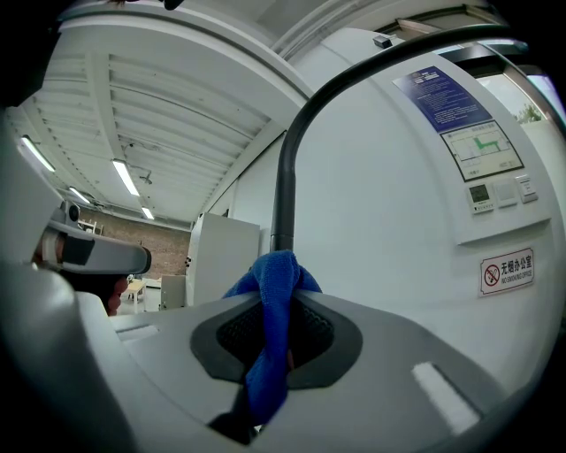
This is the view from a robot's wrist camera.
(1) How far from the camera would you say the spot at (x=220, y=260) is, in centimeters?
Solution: The spot at (x=220, y=260) sits 76.8cm from the camera.
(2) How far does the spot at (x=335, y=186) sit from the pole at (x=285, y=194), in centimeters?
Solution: The estimated distance from the spot at (x=335, y=186) to the pole at (x=285, y=194) is 56.1cm.
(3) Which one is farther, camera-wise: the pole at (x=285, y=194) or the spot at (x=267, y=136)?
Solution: Between the pole at (x=285, y=194) and the spot at (x=267, y=136), the more distant from the lens is the spot at (x=267, y=136).
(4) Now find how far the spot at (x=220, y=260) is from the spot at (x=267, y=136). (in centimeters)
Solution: Measured point to point, the spot at (x=267, y=136) and the spot at (x=220, y=260) are 120.3cm apart.
